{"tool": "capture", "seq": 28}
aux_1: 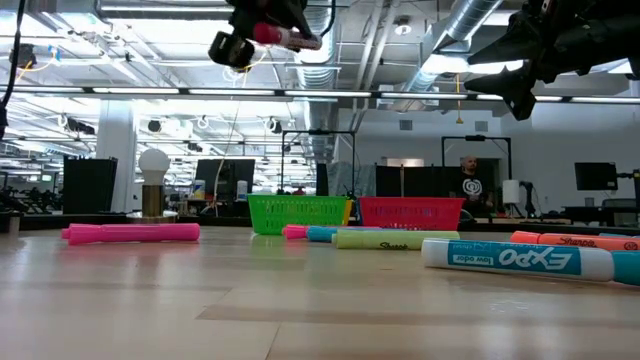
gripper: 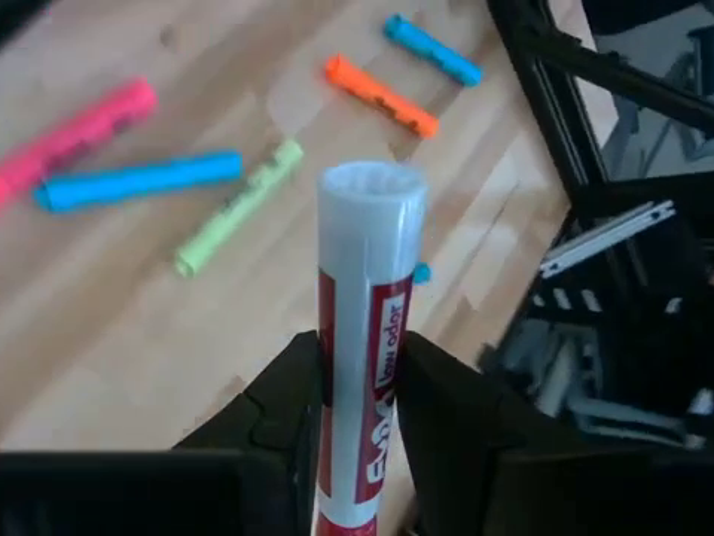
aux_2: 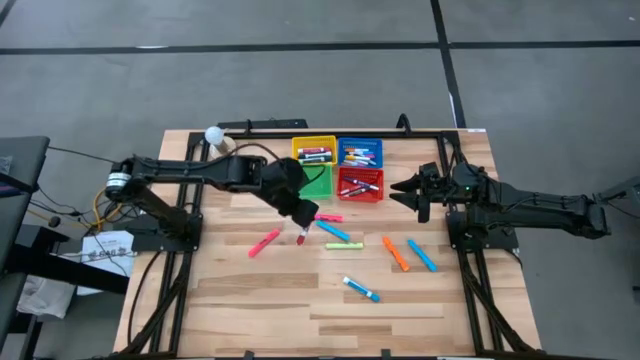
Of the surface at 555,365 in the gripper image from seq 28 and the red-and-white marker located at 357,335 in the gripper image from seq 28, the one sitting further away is the surface at 555,365 in the gripper image from seq 28.
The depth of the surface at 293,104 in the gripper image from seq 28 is 352 millimetres.
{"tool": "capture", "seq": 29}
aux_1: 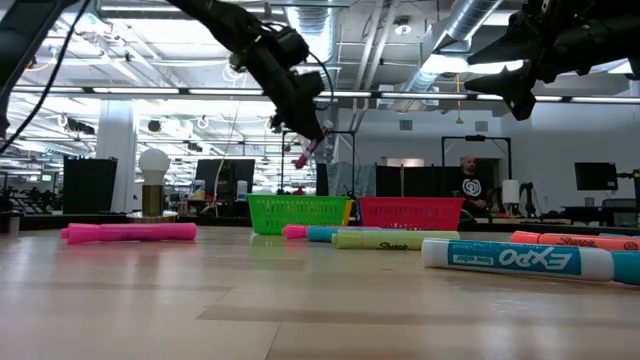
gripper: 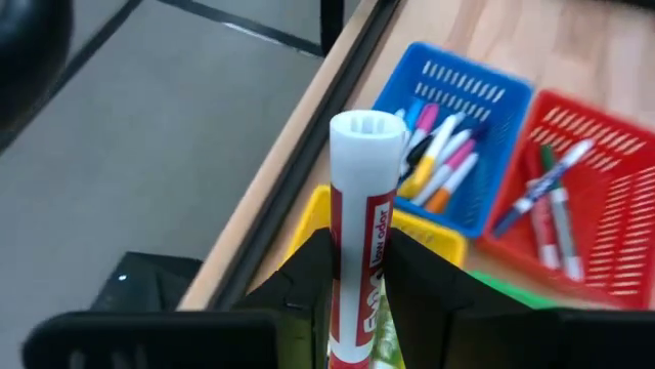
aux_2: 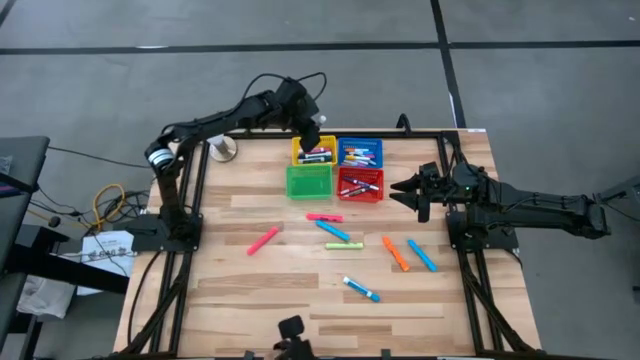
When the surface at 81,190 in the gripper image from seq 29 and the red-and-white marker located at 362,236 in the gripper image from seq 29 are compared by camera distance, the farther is the surface at 81,190 in the gripper image from seq 29.
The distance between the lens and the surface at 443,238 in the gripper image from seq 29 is 235 millimetres.
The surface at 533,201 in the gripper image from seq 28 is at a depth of 576 millimetres.
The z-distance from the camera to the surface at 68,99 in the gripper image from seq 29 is 1396 millimetres.
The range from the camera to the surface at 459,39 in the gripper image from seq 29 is 378 millimetres.
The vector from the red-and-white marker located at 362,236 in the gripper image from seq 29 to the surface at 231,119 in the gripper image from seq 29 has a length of 1353 millimetres.
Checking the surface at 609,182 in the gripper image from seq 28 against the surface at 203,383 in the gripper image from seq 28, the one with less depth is the surface at 203,383 in the gripper image from seq 28.
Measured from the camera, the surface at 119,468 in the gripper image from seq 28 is 34 millimetres away.
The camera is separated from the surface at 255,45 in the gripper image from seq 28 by 330 millimetres.
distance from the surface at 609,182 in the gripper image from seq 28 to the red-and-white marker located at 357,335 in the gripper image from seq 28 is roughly 612 millimetres
